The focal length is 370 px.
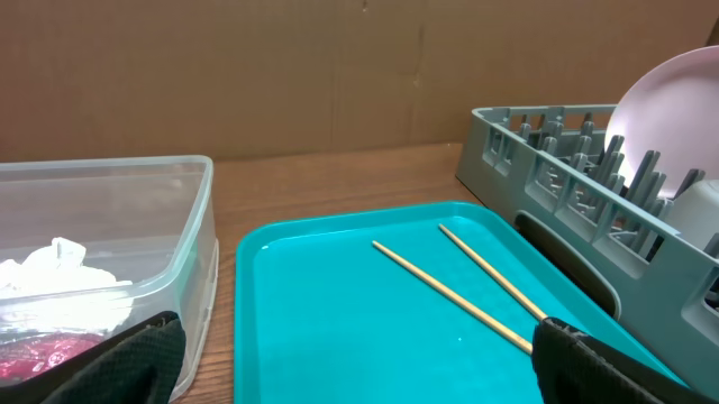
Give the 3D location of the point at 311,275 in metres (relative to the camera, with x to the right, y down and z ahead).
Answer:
(-0.048, 0.071, 0.360)

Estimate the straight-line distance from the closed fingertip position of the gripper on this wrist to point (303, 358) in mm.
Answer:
208

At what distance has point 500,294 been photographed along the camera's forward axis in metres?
0.344

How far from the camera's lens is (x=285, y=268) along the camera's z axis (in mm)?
367

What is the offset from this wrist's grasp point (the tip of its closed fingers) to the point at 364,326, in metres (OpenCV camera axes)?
(0.004, 0.070, 0.213)

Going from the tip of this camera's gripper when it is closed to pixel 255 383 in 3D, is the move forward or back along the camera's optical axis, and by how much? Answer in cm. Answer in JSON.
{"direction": "forward", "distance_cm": 16.3}

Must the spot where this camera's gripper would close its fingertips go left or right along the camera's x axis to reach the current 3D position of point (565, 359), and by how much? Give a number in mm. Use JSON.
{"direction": "right", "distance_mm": 47}

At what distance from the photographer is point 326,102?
589 millimetres

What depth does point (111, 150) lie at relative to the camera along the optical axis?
54.1 cm

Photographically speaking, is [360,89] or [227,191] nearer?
[227,191]

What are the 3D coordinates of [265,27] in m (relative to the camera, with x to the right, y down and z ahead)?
(-0.134, -0.249, 0.514)

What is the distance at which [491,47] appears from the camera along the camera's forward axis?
24.38 inches

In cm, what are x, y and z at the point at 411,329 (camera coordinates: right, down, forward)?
(4.3, 10.6, 30.6)

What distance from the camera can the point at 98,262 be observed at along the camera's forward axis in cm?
36.0

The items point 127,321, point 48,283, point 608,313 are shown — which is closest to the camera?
point 127,321

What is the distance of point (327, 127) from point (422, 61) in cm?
19.1

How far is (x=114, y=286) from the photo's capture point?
0.641 feet

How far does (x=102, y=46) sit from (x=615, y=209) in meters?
0.625

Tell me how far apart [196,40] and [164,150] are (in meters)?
0.173

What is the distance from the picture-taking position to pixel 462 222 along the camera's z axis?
1.481 feet

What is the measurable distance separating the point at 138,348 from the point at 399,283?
0.294m

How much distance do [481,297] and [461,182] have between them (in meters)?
0.245

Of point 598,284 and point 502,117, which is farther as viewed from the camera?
point 502,117

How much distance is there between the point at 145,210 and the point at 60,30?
0.979 ft

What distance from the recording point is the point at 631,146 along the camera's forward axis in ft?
1.570

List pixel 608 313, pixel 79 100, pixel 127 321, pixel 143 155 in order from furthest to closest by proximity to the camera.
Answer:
pixel 143 155 > pixel 79 100 > pixel 608 313 > pixel 127 321

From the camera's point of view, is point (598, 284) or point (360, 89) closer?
point (598, 284)
